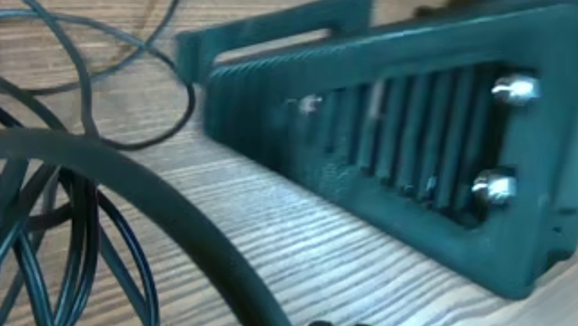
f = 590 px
> So how far away from us is the spot at (193, 161) in this picture? In cm, please. Roughly is fine. Number only.
34
> So how far away from us is the spot at (321, 283) in this picture? In cm, please. Roughly is fine. Number only.
38
> So how far away from us is the spot at (269, 99) in this picture? In cm, please. Roughly is fine. Number only.
12
> So how far away from us is the spot at (182, 69) in this picture? In cm, please. Roughly is fine. Number only.
21
> So how far away from us is the spot at (497, 240) in this picture? In cm, please. Roughly is fine. Number only.
12
